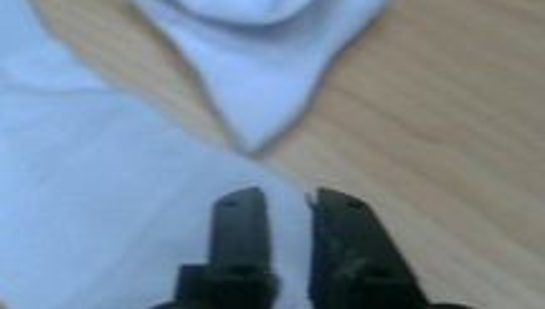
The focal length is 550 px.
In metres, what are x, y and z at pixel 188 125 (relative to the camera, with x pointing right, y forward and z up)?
(-0.030, 0.194, 0.010)

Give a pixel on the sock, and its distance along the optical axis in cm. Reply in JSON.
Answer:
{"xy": [51, 214], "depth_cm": 16.6}

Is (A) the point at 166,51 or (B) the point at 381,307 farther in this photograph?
(A) the point at 166,51

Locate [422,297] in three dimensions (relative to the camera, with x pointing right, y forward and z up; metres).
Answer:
(0.020, 0.075, -0.020)

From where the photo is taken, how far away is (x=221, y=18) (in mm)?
199

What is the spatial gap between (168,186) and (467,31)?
13.8 centimetres

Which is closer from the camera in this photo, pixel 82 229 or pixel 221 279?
pixel 221 279

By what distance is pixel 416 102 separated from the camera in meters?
0.210

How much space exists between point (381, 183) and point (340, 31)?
0.061m

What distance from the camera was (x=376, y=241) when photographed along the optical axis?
85mm

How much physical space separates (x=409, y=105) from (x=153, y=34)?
10.0cm

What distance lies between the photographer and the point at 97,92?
7.62 inches

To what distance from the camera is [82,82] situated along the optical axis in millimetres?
196

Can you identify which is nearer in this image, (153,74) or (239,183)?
(239,183)

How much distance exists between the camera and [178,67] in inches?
8.18

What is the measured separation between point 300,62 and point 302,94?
0.044 ft

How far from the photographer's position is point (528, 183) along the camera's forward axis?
197mm

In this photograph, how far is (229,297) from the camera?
0.075 meters
